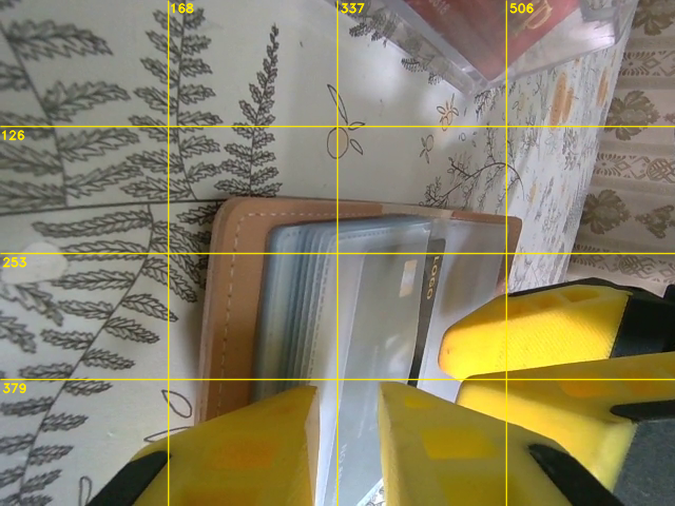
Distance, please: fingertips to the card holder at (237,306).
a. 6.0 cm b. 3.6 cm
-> b.
